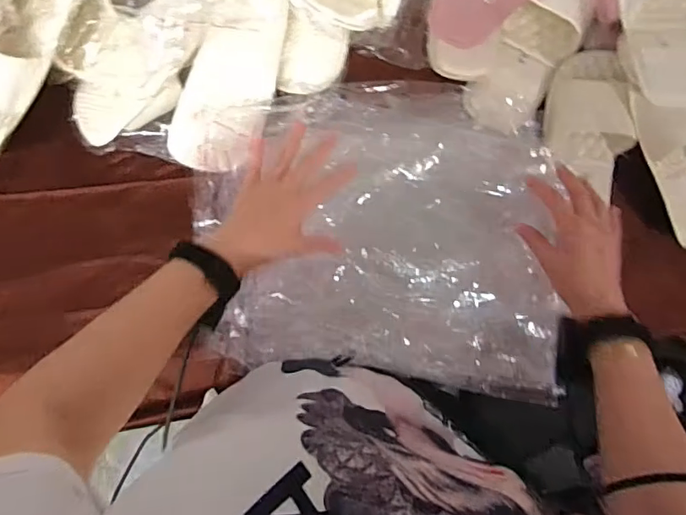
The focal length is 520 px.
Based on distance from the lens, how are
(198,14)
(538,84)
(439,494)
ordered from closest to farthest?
(439,494) < (198,14) < (538,84)

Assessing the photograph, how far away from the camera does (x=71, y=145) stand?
2.059ft

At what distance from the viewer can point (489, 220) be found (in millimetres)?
614

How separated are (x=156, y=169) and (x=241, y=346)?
0.245 meters

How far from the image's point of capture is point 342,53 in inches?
24.10

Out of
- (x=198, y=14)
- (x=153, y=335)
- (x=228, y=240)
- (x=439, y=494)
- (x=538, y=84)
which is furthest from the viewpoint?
(x=538, y=84)

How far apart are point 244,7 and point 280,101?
0.109 meters

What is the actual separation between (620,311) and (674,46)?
0.312m

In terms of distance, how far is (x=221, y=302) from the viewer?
1.657ft

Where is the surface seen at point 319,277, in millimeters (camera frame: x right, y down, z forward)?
(-27, 21, 605)

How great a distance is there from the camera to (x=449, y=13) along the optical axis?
2.037 feet

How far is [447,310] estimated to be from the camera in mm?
601

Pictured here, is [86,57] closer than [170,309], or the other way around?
[170,309]

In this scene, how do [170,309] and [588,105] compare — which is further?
[588,105]

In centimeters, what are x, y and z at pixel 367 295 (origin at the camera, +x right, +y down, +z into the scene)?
(2.8, 4.1, 60.6)

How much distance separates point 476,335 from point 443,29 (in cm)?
37.7

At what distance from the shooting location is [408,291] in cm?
60.9

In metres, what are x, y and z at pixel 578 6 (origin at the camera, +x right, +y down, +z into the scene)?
(0.290, -0.311, 0.613)

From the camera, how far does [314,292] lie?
1.976ft

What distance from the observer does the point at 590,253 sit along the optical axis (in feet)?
1.686

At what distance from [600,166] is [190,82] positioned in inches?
19.89

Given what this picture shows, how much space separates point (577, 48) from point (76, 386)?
644 millimetres
